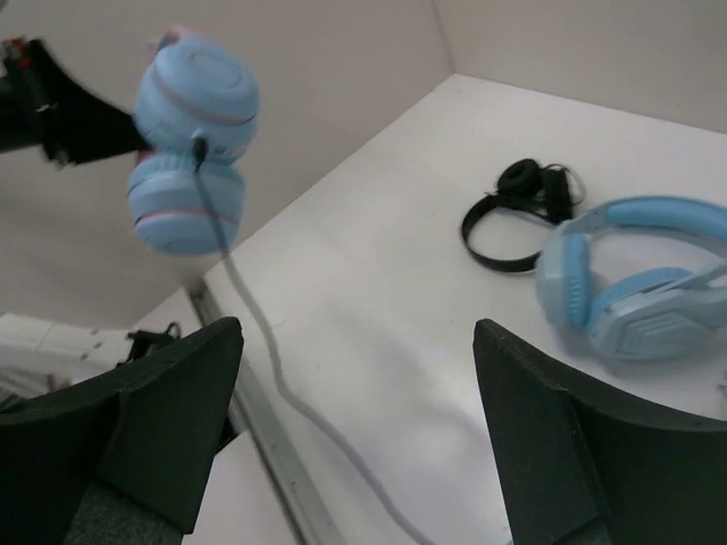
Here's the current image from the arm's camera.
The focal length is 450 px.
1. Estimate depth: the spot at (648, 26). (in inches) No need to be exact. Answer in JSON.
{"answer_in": 23}
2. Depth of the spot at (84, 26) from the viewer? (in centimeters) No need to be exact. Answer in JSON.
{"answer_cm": 62}
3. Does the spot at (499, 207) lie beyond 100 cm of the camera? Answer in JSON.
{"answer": false}
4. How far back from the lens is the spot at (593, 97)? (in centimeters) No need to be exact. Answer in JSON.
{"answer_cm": 72}
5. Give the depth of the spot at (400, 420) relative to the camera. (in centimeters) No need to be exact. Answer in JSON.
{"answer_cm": 52}
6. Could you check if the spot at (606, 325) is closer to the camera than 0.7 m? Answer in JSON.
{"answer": true}
